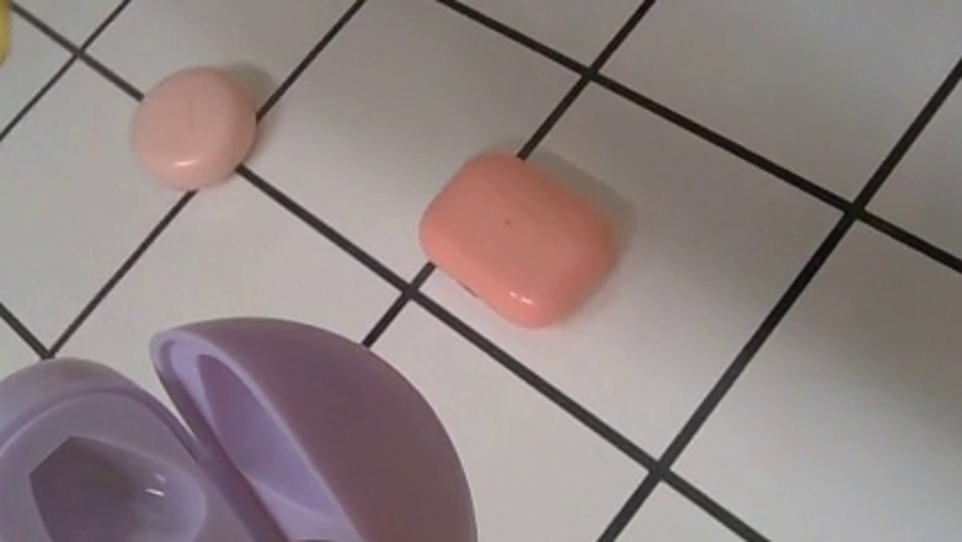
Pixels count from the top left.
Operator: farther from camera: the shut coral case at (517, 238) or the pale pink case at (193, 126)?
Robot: Of the shut coral case at (517, 238) and the pale pink case at (193, 126), the more remote from the camera is the pale pink case.
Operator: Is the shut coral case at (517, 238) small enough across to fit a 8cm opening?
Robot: yes
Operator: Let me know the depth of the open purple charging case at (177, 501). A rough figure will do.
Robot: The open purple charging case at (177, 501) is at a depth of 9cm.
